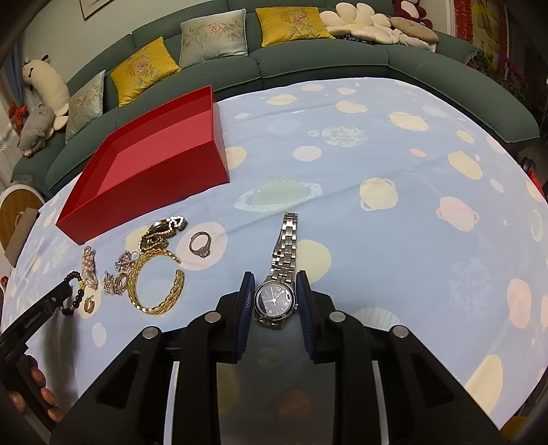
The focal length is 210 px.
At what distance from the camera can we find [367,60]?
720 mm

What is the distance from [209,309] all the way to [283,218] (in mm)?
85

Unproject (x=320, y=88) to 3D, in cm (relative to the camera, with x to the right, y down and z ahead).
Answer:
(8.5, -24.6, 32.7)

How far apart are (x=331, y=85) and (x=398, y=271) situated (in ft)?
1.205

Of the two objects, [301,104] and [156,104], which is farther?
[156,104]

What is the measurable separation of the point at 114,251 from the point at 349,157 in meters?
0.265

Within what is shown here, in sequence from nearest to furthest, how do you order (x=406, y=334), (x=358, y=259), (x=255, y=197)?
1. (x=406, y=334)
2. (x=358, y=259)
3. (x=255, y=197)

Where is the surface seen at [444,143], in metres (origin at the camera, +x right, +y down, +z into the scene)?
(0.220, -0.101, 0.192)

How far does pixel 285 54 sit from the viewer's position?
71.9 centimetres

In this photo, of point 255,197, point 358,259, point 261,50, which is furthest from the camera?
point 261,50

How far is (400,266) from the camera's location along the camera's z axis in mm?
123

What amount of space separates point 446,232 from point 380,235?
6.3 centimetres

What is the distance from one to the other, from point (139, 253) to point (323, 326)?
0.570 feet

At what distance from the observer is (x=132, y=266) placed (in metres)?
0.161

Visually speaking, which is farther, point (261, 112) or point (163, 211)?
point (261, 112)

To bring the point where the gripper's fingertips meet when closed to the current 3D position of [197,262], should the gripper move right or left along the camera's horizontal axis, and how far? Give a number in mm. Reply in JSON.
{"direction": "left", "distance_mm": 60}

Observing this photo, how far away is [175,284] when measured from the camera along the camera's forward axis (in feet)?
0.472

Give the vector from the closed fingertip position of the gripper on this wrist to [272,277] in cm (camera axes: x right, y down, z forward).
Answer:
(-0.2, -0.1, 0.2)

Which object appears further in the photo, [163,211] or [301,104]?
[301,104]

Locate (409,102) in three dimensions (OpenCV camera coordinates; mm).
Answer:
(240, -212, 271)

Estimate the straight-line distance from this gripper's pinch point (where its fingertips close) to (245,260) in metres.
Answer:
0.030

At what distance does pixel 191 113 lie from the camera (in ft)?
1.100

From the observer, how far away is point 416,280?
0.114 m

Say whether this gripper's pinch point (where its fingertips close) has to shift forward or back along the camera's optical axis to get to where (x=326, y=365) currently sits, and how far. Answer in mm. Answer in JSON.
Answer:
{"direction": "back", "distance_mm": 32}

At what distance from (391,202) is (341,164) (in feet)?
0.203

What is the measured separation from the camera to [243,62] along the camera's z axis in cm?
73.6

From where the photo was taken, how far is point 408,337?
0.060m
